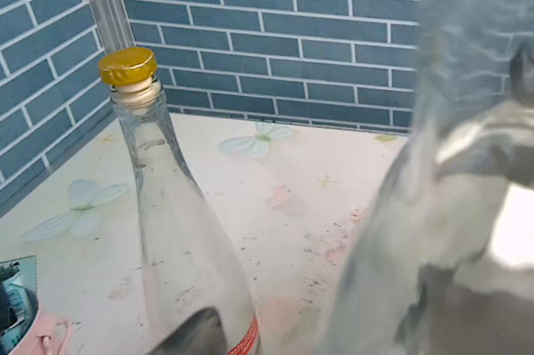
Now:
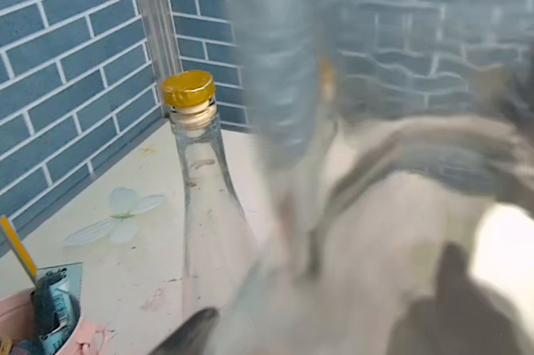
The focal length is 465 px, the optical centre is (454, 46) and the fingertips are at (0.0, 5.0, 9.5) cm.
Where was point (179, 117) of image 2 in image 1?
[121, 96]
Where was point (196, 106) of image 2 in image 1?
[137, 83]
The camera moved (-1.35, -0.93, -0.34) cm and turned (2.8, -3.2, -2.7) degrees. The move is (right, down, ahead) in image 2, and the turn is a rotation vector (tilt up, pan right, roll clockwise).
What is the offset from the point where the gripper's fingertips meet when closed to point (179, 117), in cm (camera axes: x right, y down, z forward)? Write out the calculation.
Match in image 1: (121, 96)
Lens distortion: small
Corrected for the turn = (121, 96) rotated by (-2.8, 3.2, 2.7) degrees = (155, 102)
Shift in x = 155 − 179 = -24 px
Pixels from centre = 155 − 454 = -299 px
Depth = (focal length × move right − pixels from centre × move ahead) / shift = (465 × (-1.35) − (-299) × (-0.34)) / (-24) = (-627.75 − 101.66) / (-24) = -729.41 / (-24) = 30.4 cm
Right of the camera ≈ -17.9 cm
Down from the camera ≈ 4.2 cm
From the fingertips = (right, down, depth) − fingertips = (-17.9, 4.2, 30.4) − (0.0, 5.0, 9.5) = (-17.9, -0.8, 20.9) cm
Would closing now pinch that exact spot? no
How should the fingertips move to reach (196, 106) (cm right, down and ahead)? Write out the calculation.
Match in image 1: (137, 83)
Lens distortion: small
Corrected for the turn = (137, 83) rotated by (-2.8, 3.2, 2.7) degrees = (171, 90)
Shift in x = 171 − 196 = -25 px
Pixels from centre = 171 − 454 = -283 px
Depth = (focal length × move right − pixels from centre × move ahead) / shift = (465 × (-1.35) − (-283) × (-0.34)) / (-25) = (-627.75 − 96.22) / (-25) = -723.97 / (-25) = 29.0 cm
Right of the camera ≈ -16.1 cm
Down from the camera ≈ 3.4 cm
From the fingertips = (right, down, depth) − fingertips = (-16.1, 3.4, 29.0) − (0.0, 5.0, 9.5) = (-16.1, -1.6, 19.5) cm
Would closing now pinch that exact spot? no
